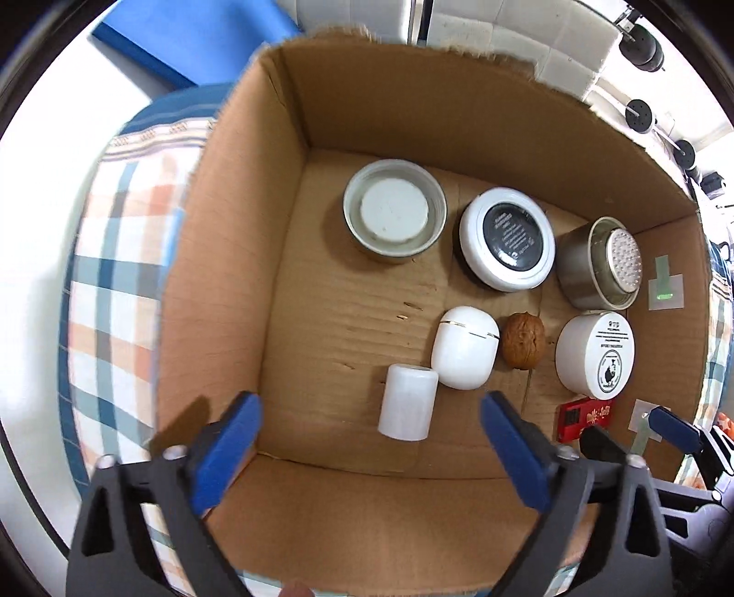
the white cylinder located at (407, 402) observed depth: 159 mm.
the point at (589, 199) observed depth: 166 mm.
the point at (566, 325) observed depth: 188 mm.
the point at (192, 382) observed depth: 100 mm.
